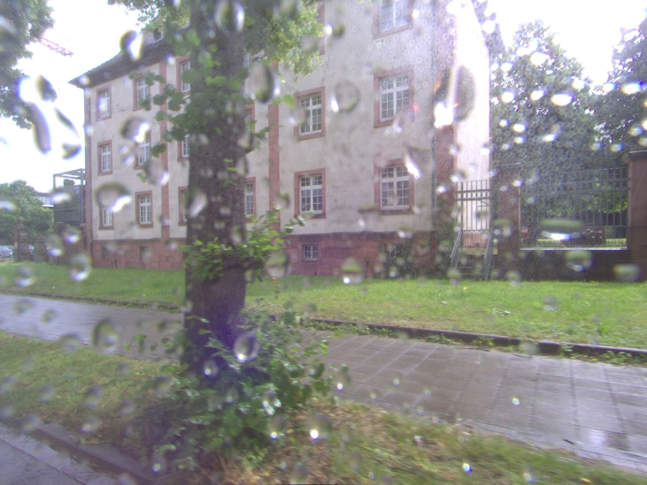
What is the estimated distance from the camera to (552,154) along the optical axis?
2768 centimetres

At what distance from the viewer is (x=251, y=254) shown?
2995mm

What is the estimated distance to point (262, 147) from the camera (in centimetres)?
322

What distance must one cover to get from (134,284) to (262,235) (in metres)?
10.5

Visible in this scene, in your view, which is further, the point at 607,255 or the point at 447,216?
the point at 447,216

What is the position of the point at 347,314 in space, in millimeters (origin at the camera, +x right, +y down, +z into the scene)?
(422, 1198, 6904)

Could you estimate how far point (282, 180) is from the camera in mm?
17808

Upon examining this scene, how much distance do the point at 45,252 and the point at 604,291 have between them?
1315 inches

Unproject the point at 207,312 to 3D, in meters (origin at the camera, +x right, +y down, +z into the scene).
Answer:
(-2.35, 1.35, 7.89)

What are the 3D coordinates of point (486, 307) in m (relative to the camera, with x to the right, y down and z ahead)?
(2.95, 1.14, 7.31)

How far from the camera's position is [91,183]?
83.0ft

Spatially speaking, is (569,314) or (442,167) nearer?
(569,314)

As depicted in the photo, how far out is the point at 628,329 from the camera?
5468mm

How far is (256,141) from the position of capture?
133 inches

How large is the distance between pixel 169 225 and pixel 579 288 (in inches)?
747

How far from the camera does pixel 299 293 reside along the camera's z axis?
377 inches

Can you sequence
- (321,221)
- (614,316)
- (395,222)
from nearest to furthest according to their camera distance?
(614,316) → (395,222) → (321,221)

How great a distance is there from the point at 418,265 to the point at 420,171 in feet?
10.9

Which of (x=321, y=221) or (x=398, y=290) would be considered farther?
(x=321, y=221)

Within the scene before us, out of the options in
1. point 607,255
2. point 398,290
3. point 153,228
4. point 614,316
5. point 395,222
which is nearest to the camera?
point 614,316

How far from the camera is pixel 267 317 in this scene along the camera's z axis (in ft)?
23.1

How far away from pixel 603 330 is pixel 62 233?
3059 cm

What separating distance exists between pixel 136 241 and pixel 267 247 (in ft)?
73.5
